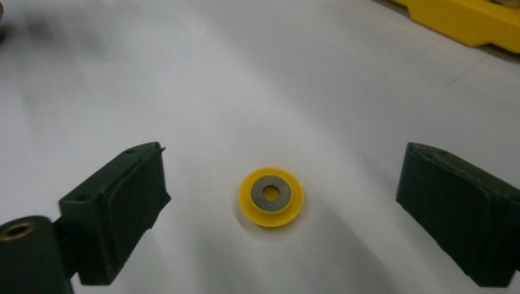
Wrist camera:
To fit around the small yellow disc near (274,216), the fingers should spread 3 cm.
